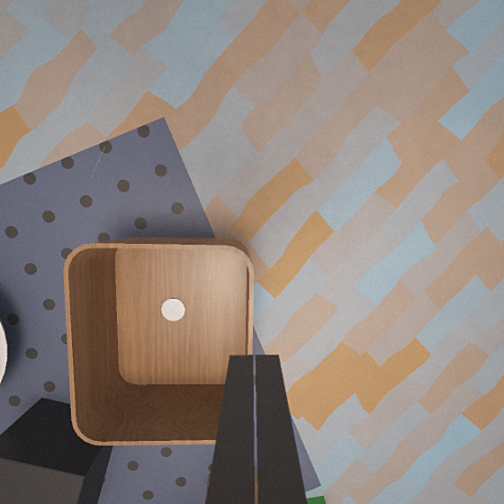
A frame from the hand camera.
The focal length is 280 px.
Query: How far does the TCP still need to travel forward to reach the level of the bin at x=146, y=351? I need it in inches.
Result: 7.3 inches forward.
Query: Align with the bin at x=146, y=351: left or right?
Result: The answer is left.
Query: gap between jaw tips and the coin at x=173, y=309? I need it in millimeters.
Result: The coin at x=173, y=309 is 207 millimeters away.
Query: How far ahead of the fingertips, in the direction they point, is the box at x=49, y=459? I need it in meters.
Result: 0.119 meters forward.
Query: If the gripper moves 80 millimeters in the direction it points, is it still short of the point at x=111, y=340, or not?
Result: yes
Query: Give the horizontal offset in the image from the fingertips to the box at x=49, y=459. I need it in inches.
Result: Roughly 6.9 inches left.
